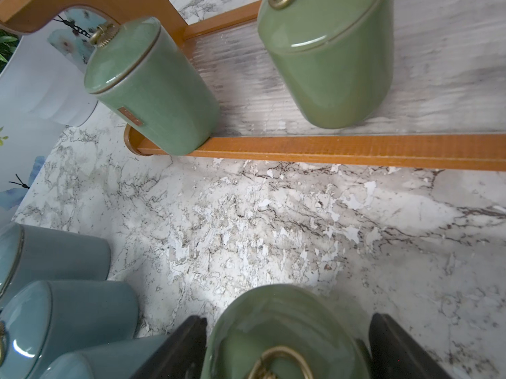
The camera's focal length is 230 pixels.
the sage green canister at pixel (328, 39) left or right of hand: Right.
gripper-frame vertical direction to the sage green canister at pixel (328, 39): Up.
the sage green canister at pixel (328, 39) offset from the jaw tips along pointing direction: 6.9 centimetres.
